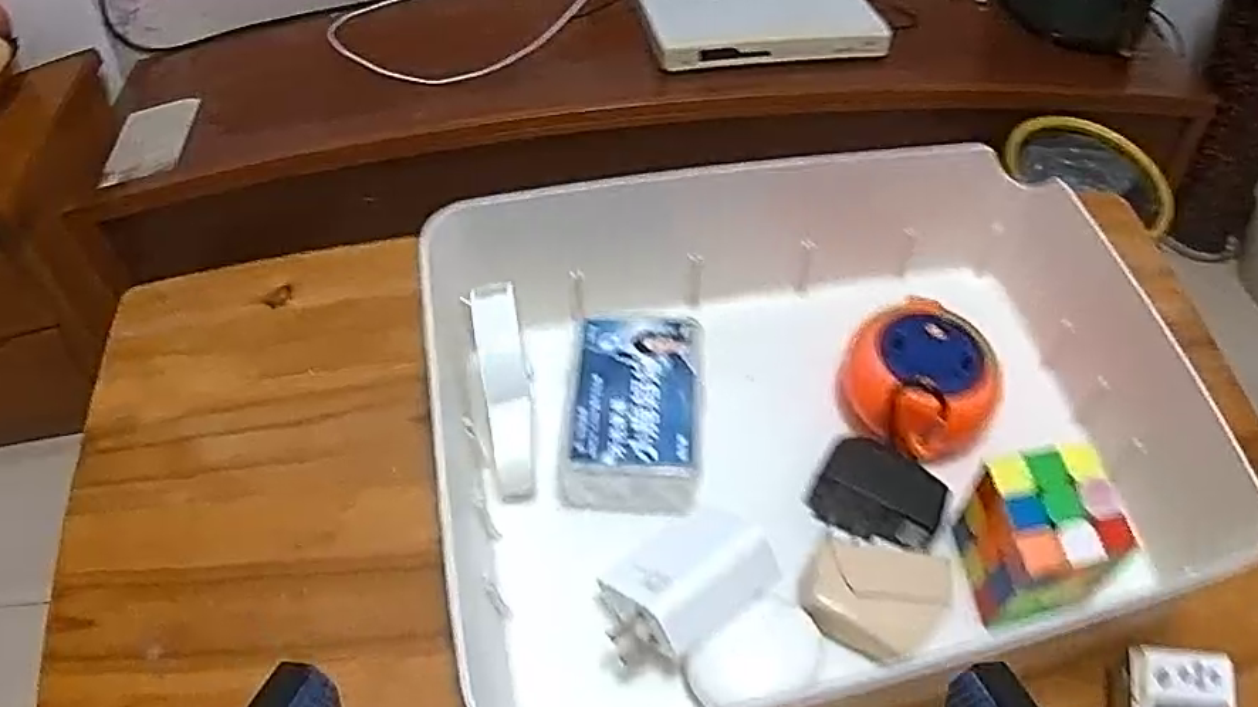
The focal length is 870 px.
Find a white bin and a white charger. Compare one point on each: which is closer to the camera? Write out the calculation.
White bin: at (784, 250), depth ≈ 42.5 cm
White charger: at (697, 571), depth ≈ 31.5 cm
Depths: 31.5 < 42.5
Closer to the camera: white charger
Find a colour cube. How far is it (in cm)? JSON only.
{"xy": [1044, 525], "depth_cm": 31.0}
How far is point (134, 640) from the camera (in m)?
0.340
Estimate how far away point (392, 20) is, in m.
1.172
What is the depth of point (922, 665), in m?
0.251
